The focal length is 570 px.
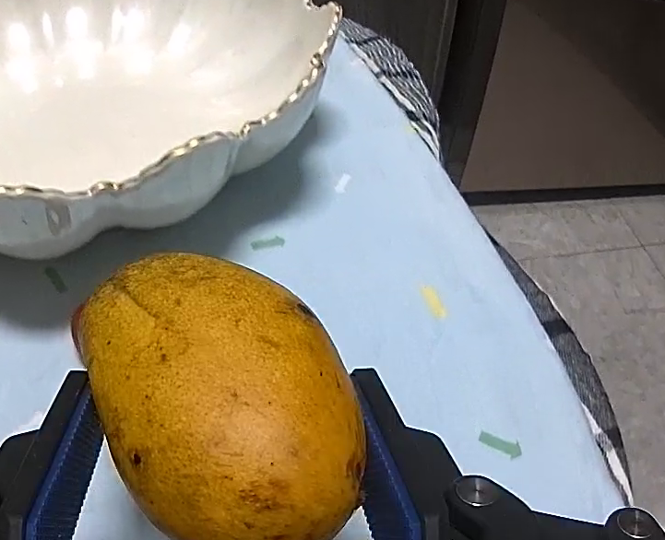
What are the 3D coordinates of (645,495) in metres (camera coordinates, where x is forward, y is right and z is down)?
(0.674, 0.457, 0.317)

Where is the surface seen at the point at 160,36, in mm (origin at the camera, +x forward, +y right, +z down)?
(338, -109, -154)

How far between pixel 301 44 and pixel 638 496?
0.75 meters

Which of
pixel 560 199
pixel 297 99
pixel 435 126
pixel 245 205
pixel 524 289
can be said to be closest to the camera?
pixel 297 99

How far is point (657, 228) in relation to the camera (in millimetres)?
1073

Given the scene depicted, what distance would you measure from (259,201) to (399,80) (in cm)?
15.6

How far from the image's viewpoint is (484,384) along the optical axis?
0.643 feet

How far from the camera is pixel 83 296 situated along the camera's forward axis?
0.21 metres

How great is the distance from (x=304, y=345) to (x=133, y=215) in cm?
11.1

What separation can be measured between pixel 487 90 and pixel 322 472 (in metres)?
0.86

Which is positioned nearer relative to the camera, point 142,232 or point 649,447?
point 142,232

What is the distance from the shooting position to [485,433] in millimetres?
184

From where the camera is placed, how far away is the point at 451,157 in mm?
999

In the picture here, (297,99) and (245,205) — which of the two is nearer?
(297,99)

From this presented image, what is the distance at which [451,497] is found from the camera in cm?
8.1

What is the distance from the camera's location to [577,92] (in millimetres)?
881

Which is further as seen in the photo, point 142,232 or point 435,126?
point 435,126

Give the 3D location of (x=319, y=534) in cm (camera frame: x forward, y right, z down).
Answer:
(8.9, -0.1, 4.5)

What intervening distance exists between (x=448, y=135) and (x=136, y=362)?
96.4cm

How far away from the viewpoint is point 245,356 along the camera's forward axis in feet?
0.32

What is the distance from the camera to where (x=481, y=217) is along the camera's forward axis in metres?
1.03

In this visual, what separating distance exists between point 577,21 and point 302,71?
720mm

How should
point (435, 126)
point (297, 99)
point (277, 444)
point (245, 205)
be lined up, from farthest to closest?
point (435, 126)
point (245, 205)
point (297, 99)
point (277, 444)
